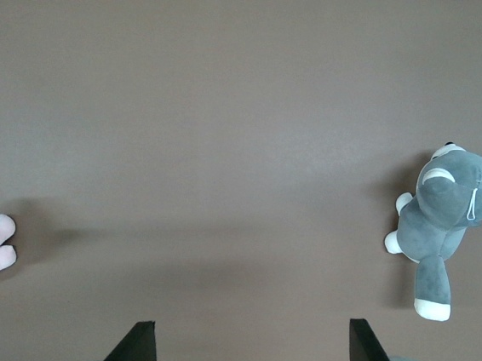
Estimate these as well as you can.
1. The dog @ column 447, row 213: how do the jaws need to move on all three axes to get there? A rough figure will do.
Using the gripper's own axes, the move from the fingertips to the dog @ column 447, row 213 is 26 cm right, 1 cm up and 31 cm forward.
